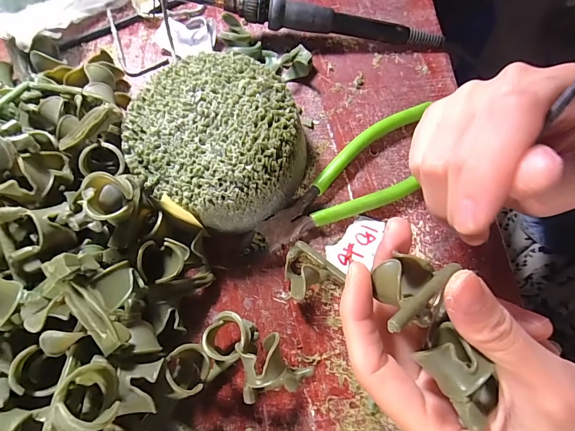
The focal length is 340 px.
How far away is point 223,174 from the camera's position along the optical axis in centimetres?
18.2

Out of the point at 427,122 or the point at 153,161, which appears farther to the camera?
the point at 153,161

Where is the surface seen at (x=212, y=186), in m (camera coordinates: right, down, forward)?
(-0.040, -0.016, 0.183)

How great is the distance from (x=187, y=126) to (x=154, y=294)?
3.72 inches

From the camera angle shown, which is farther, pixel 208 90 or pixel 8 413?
pixel 208 90

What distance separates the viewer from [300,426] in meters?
0.185

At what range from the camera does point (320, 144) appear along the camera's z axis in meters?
0.237

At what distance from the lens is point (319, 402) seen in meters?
0.188

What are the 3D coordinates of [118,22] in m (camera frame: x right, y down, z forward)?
(-0.135, -0.153, 0.271)

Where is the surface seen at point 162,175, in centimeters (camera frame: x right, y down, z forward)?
(-6.9, -2.2, 18.8)

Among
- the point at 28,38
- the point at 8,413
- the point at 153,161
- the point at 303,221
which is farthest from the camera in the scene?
the point at 28,38

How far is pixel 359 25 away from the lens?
0.250 metres

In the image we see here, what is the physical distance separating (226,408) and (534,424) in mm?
142

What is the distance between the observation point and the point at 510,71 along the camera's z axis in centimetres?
14.2

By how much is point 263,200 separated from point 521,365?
137mm

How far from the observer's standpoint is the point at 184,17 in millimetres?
273

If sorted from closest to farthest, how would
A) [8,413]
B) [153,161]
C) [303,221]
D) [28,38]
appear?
[8,413], [153,161], [303,221], [28,38]

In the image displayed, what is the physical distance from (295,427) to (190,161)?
6.12 inches

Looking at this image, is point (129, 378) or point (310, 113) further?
point (310, 113)

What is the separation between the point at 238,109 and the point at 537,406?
7.33 inches

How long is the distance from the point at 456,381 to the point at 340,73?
21.3 cm

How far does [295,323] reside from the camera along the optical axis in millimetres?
201

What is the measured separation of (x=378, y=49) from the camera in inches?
10.20
